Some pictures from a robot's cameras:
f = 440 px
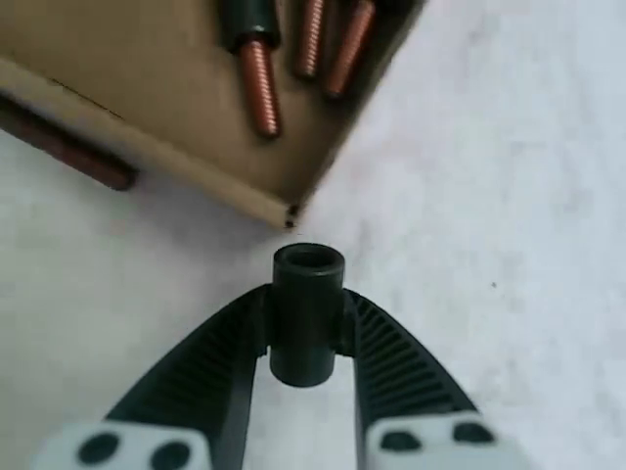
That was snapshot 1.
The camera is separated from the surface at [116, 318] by 15.7 centimetres.
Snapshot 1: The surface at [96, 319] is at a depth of 15.8 centimetres.
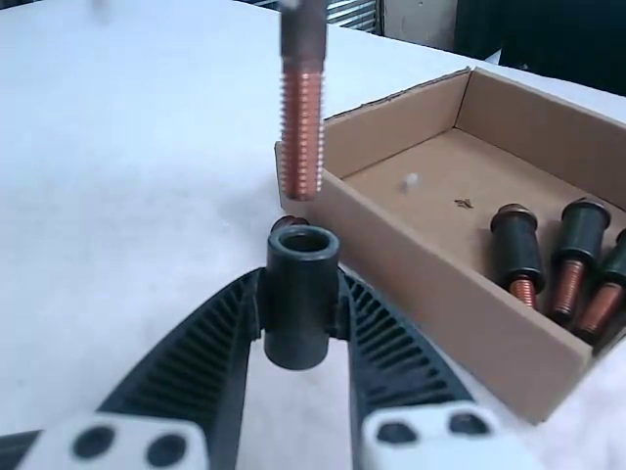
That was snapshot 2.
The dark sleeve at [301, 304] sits 12.0 centimetres from the camera.
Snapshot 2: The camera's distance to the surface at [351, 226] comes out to 20.1 centimetres.
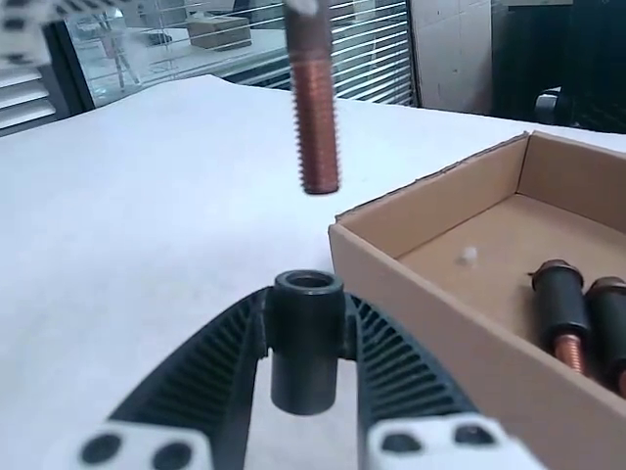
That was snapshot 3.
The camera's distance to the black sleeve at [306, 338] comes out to 11.6 centimetres.
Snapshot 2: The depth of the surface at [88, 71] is 47.1 centimetres.
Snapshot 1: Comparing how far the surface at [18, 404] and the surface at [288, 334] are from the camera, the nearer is the surface at [288, 334].
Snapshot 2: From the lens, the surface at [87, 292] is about 21.8 centimetres away.
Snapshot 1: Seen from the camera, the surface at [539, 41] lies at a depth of 14.9 centimetres.
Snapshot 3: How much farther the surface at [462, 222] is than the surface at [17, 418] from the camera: 6.9 centimetres.
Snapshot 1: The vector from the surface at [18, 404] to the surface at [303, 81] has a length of 15.6 centimetres.
